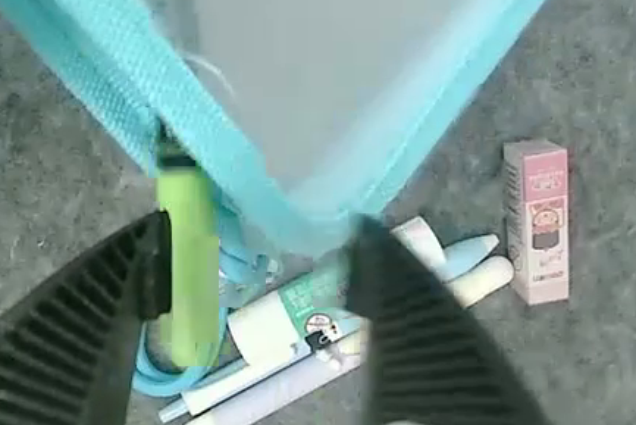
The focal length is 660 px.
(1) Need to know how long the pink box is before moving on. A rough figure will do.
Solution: 62 mm
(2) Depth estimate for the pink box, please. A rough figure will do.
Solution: 240 mm
